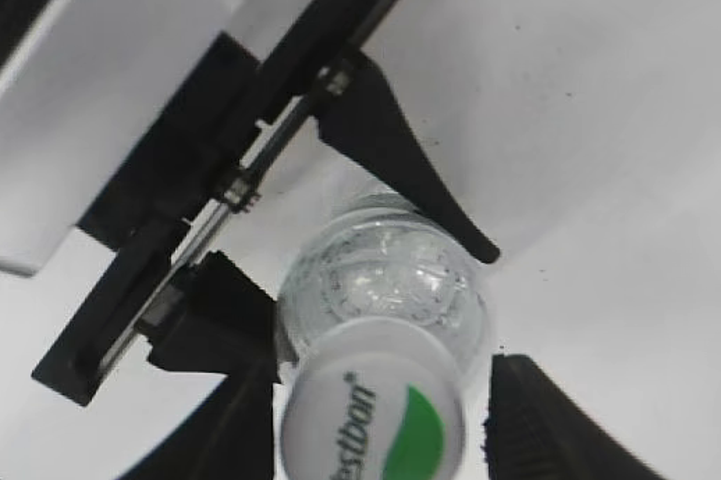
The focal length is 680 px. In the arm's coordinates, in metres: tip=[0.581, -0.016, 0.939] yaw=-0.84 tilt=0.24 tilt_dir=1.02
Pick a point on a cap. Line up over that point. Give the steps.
Cap: pixel (372, 440)
Going straight down, the gripper lands at: (383, 410)
Offset right in the picture ≈ -0.001 m
Offset up in the picture ≈ 0.001 m
Picture right, in the arm's axes = (cos(yaw), sin(yaw)) = (cos(-0.84), sin(-0.84)) = (0.667, -0.745)
Picture up, in the arm's axes = (-sin(yaw), cos(yaw)) = (0.745, 0.667)
Move = offset right × picture right + offset up × picture up = -0.001 × (0.667, -0.745) + 0.001 × (0.745, 0.667) = (0.000, 0.001) m
Goal = tip + move = (0.581, -0.016) + (0.000, 0.001) = (0.581, -0.015) m
Length of the move = √(0.000² + 0.001²) = 0.001 m
Already lined up (within 0.02 m)? 0.001 < 0.02, so yes
